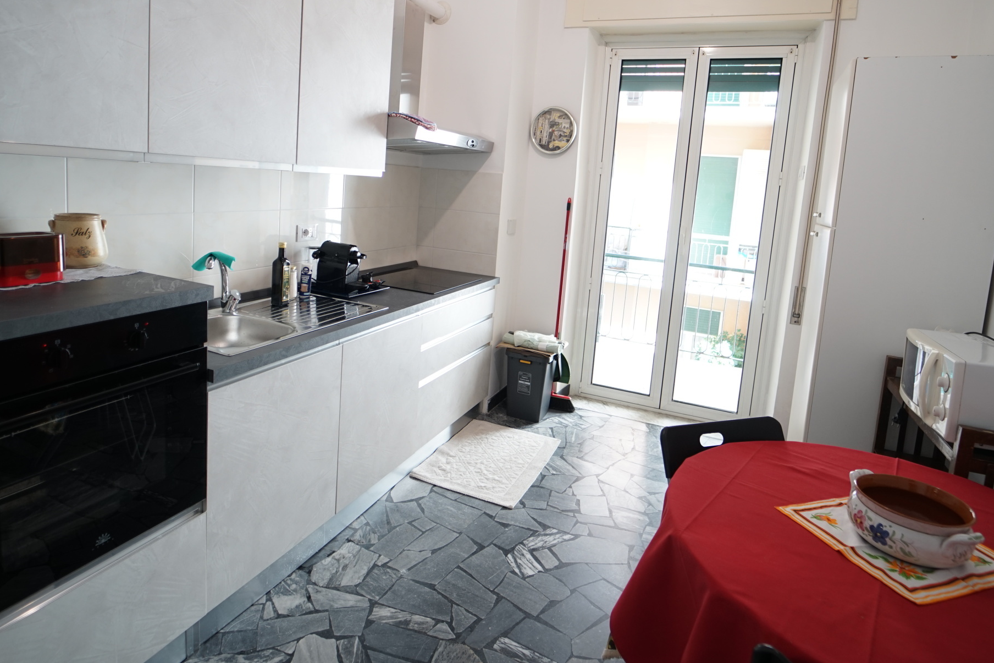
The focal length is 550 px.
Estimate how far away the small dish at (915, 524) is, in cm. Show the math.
Edges: (850, 491), (984, 540)
True size ≈ 32.6 cm
Size in pixels = sqrt((984 - 850)^2 + (540 - 491)^2) = 143 px
Distance = focal length * true size / size in pixels = 550 * 32.6 / 143 = 125.4 cm
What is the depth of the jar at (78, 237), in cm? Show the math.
Edges: (48, 223), (106, 223)
True size ≈ 18.3 cm
Size in pixels = 106 - 48 = 58 px
Distance = focal length * true size / size in pixels = 550 * 18.3 / 58 = 173.5 cm
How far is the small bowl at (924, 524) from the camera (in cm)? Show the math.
Edges: (849, 494), (982, 541)
True size ≈ 32.3 cm
Size in pixels = sqrt((982 - 849)^2 + (541 - 494)^2) = 141 px
Distance = focal length * true size / size in pixels = 550 * 32.3 / 141 = 126.0 cm
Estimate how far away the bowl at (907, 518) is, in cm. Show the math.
Edges: (850, 492), (984, 540)
True size ≈ 32.5 cm
Size in pixels = sqrt((984 - 850)^2 + (540 - 492)^2) = 142 px
Distance = focal length * true size / size in pixels = 550 * 32.5 / 142 = 125.9 cm
